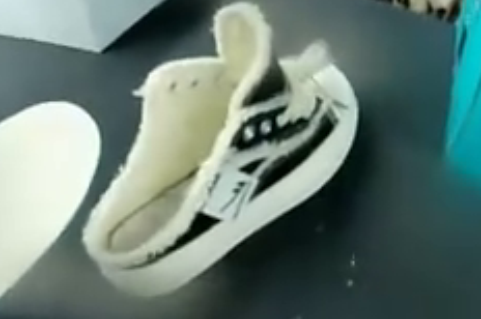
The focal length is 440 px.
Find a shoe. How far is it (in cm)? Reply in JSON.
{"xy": [245, 133], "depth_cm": 26.0}
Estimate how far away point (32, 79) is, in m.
0.482
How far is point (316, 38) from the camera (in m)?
0.463
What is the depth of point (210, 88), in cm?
31.2
